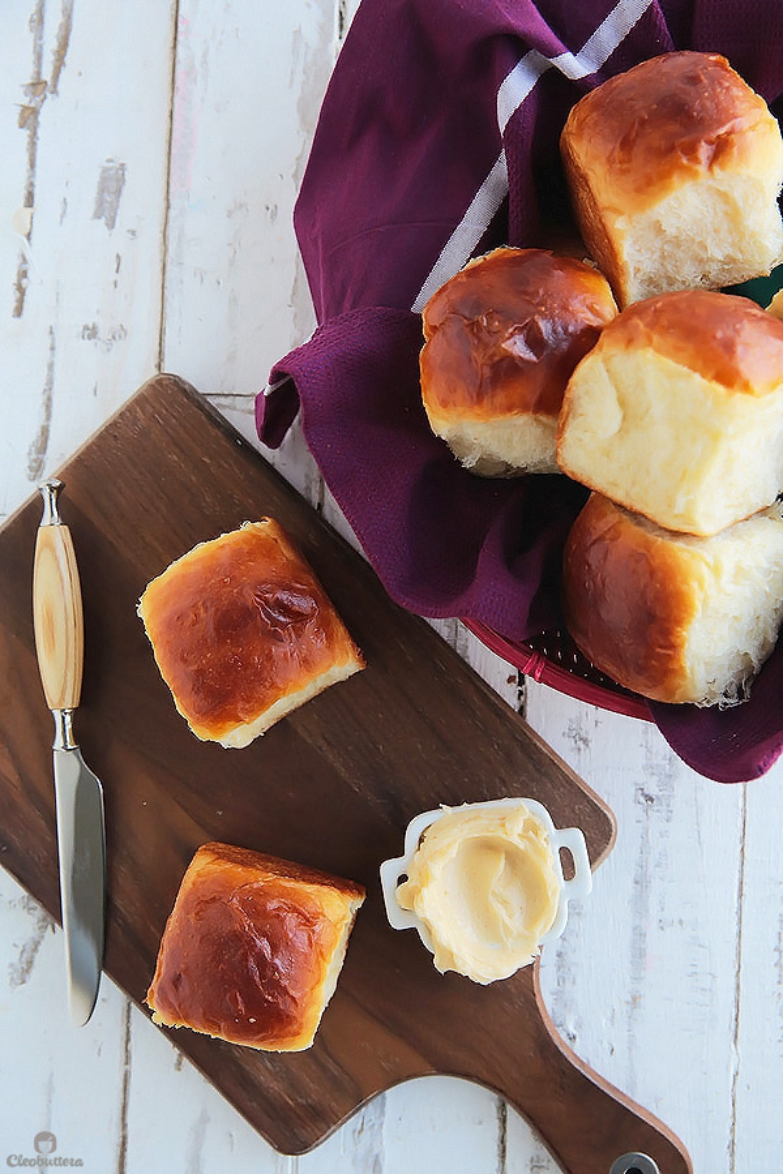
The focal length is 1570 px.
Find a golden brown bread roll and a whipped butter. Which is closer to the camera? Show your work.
Golden brown bread roll: pixel (509, 355), depth ≈ 45.2 cm
Whipped butter: pixel (484, 888), depth ≈ 53.8 cm
Compare the depths: 45.2 < 53.8
Closer to the camera: golden brown bread roll
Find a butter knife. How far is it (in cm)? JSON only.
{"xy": [68, 757], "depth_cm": 56.8}
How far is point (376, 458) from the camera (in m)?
0.48
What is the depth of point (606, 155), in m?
0.46
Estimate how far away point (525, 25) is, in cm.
47.3
